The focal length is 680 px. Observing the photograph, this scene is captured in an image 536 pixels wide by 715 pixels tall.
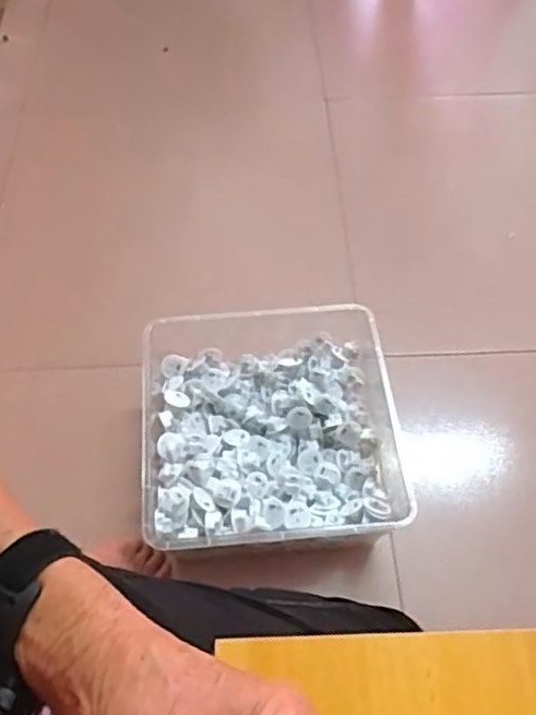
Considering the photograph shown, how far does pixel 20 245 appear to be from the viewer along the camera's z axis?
1.391 metres

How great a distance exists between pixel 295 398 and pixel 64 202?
2.473 feet

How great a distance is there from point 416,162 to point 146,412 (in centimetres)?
102.9

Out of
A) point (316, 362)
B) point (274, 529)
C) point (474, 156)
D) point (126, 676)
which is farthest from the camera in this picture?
point (474, 156)

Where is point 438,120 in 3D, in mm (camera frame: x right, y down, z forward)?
(369, -518, 1479)

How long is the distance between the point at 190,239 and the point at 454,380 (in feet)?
1.904

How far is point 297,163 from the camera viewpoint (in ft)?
4.762

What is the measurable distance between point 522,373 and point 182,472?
1.783 ft

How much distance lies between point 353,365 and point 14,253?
2.687 ft

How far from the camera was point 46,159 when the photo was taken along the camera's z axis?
1379 millimetres

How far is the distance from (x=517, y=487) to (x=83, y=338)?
0.858 metres

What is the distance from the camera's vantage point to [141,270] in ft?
4.466

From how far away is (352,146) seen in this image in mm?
1624

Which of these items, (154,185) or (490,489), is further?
(154,185)

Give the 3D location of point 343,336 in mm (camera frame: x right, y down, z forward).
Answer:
(102, -30, 932)

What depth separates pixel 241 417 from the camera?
2.992 feet

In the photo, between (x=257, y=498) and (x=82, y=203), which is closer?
(x=257, y=498)

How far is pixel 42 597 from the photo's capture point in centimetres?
28.9

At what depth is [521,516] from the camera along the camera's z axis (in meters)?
0.972

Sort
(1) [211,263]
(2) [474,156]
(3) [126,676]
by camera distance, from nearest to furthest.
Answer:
(3) [126,676], (1) [211,263], (2) [474,156]

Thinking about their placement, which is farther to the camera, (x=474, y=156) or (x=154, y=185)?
(x=474, y=156)

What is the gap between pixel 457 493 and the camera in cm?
100.6

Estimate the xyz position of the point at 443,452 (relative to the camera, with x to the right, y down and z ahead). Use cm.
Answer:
(25.8, 13.8, 102.0)
